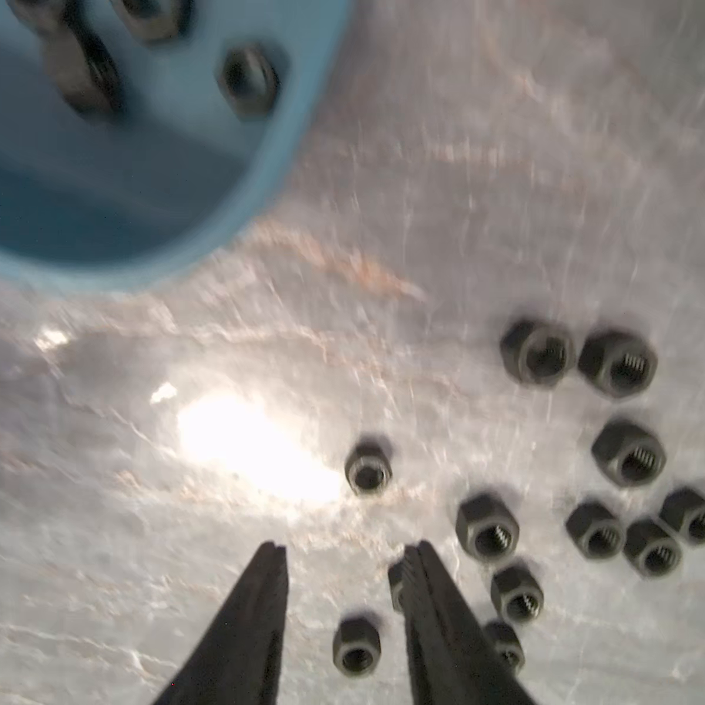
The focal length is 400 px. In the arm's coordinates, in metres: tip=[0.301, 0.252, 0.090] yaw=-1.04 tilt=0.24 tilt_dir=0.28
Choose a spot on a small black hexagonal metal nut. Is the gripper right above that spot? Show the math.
Small black hexagonal metal nut: pixel (486, 522)
Going straight down, the gripper lands at: (331, 429)
Gap right in the picture ≈ 0.065 m
Gap up in the picture ≈ -0.036 m
Picture right, in the arm's axes = (cos(yaw), sin(yaw)) = (cos(-1.04), sin(-1.04)) = (0.506, -0.862)
Picture up, in the arm's axes = (-sin(yaw), cos(yaw)) = (0.862, 0.506)
Move = gap right × picture right + gap up × picture up = 0.065 × (0.506, -0.862) + (-0.036) × (0.862, 0.506) = (0.002, -0.074) m
New position = tip + move = (0.301, 0.252) + (0.002, -0.074) = (0.303, 0.178) m
Distance to move = √(0.002² + (-0.074)²) = 0.074 m
Lined up (within 0.02 m)? 0.074 ≥ 0.02, so no
